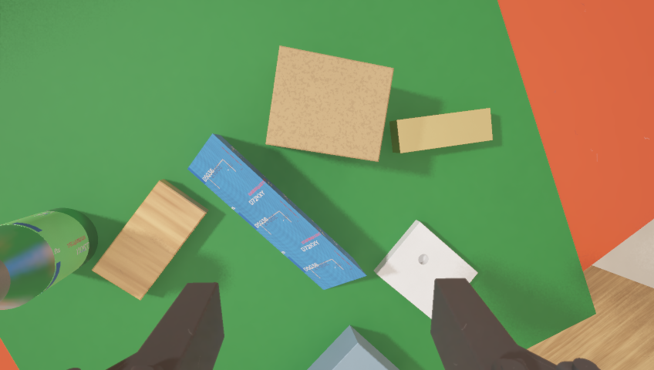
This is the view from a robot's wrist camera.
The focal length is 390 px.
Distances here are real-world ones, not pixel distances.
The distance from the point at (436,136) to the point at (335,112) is 4 inches.
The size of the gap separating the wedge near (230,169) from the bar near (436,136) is 3 inches.
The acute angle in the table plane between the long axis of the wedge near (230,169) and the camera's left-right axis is 44°.
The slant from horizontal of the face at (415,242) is 0°.
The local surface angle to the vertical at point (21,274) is 26°.
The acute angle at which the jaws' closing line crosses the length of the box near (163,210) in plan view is 52°.
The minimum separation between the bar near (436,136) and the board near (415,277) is 2 inches.
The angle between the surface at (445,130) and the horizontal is 0°.
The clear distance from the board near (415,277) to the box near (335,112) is 3 inches.
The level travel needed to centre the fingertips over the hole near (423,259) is 4 inches.
